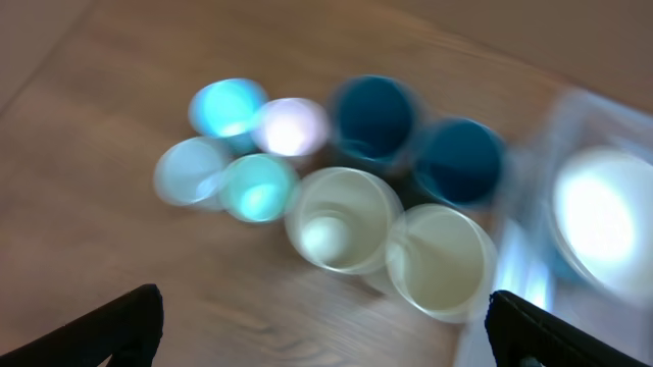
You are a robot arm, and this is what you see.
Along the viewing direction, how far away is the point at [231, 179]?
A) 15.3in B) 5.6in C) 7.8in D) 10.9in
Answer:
A
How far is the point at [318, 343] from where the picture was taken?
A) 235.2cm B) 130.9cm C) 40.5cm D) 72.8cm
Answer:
C
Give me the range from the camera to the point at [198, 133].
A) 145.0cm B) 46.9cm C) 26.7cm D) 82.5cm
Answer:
B
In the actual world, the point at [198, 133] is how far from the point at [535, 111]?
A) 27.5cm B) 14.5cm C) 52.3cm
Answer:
C
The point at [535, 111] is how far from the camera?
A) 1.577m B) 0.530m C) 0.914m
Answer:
B
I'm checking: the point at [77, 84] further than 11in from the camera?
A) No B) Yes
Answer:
B
